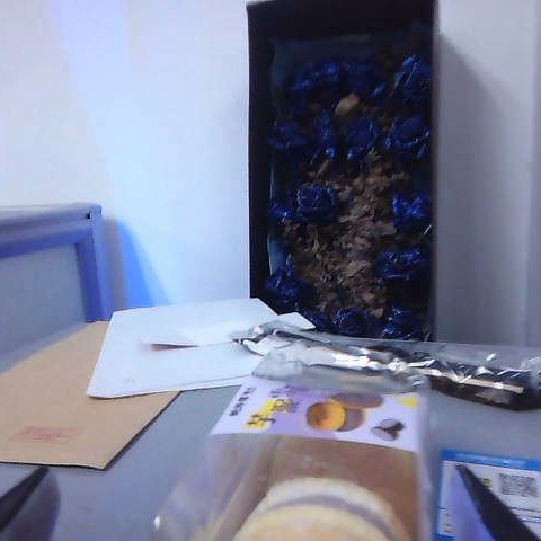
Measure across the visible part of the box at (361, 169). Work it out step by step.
Real size ≈ 20.8 cm
Edges: (249, 169), (433, 169)
Apparent size = 433 − 249 = 184 px
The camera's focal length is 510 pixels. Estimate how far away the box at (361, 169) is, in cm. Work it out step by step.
Depth = focal length × real size ÷ apparent size = 510 × 20.8 ÷ 184 = 57.7 cm
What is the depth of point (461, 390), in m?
0.306
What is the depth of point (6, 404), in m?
0.321
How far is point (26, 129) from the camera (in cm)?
80.6
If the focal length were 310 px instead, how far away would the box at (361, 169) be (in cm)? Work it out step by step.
Depth = focal length × real size ÷ apparent size = 310 × 20.8 ÷ 184 = 35.0 cm
